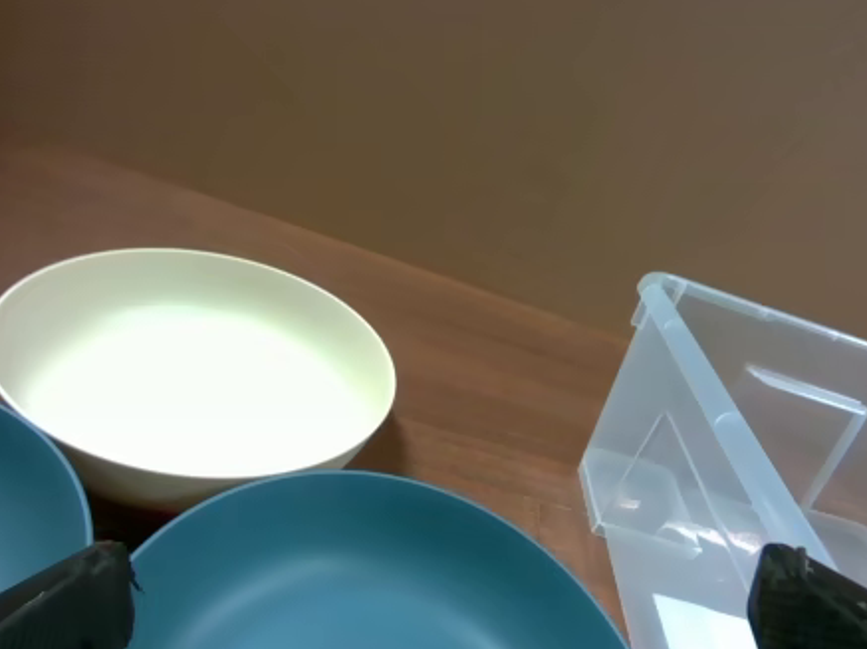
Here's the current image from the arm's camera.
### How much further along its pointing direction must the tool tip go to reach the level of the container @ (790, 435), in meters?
0.304m

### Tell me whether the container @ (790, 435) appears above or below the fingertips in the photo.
above

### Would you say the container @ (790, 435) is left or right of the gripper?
right

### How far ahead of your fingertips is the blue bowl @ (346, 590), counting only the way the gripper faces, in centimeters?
13.8cm

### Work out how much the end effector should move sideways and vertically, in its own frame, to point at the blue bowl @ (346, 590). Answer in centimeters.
4.4cm to the left / 15.1cm down

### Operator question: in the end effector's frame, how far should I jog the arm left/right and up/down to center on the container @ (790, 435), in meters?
0.241m to the right / 0.180m down

